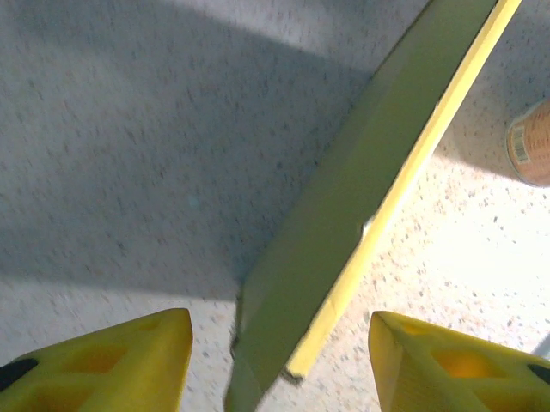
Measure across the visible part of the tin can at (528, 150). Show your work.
Actual size ≈ 5.9 cm
Opposite edges: (528, 110), (528, 183)
Apparent size = 183 - 110 = 73 px
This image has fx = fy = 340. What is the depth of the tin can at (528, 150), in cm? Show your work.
Depth = focal length × actual size / apparent size = 340 × 5.9 / 73 = 27.5 cm
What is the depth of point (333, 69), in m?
0.273
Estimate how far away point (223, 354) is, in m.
0.255
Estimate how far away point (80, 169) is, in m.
0.254
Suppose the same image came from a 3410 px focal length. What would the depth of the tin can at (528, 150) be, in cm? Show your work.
Depth = focal length × actual size / apparent size = 3410 × 5.9 / 73 = 275.6 cm
